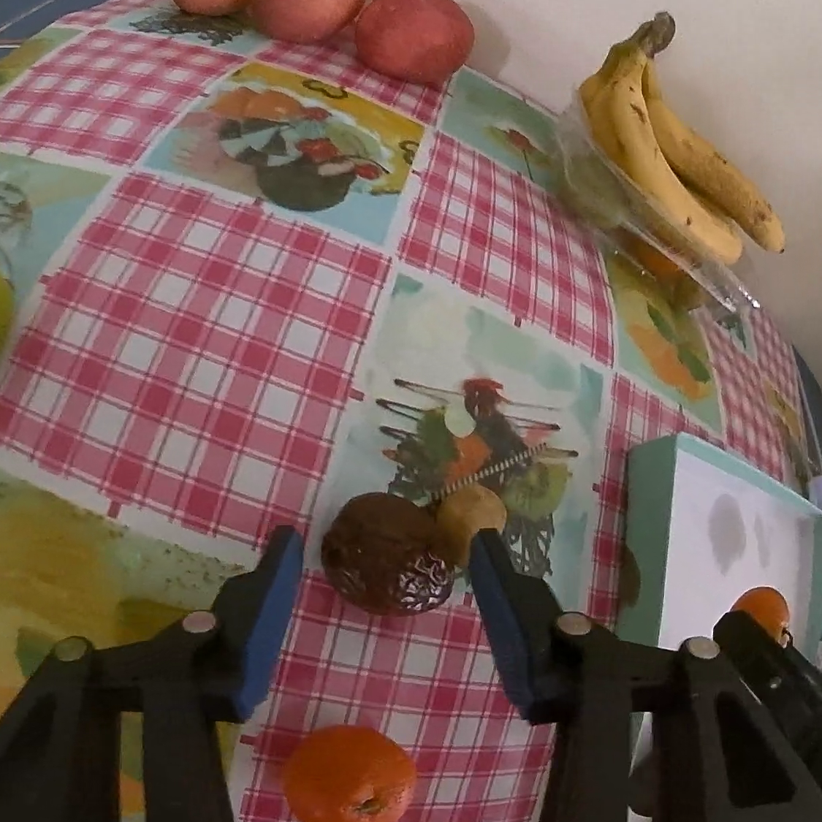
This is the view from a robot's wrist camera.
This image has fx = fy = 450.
width of the dark wrinkled fruit near (385, 554) - 0.032 m
the tablecloth-the dark wrinkled fruit near (385, 554) closer to camera - the dark wrinkled fruit
the small tan fruit near (469, 514) to the cloth near (289, 684) straight line - 0.076 m
